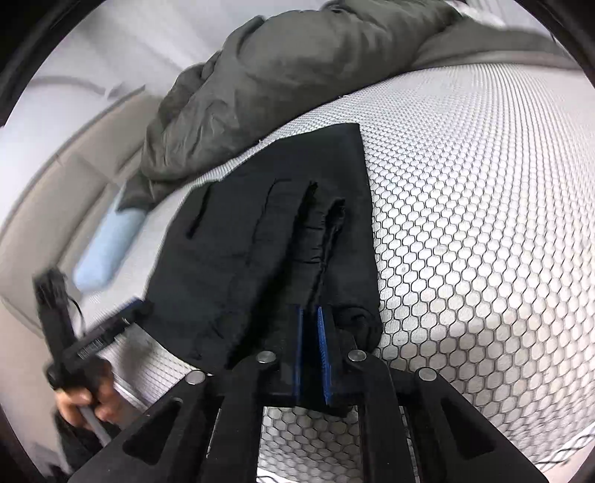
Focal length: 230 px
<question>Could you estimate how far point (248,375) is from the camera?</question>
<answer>6.7 cm</answer>
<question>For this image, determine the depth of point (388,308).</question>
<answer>12.8 cm</answer>
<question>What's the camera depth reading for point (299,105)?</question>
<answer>44.8 cm</answer>
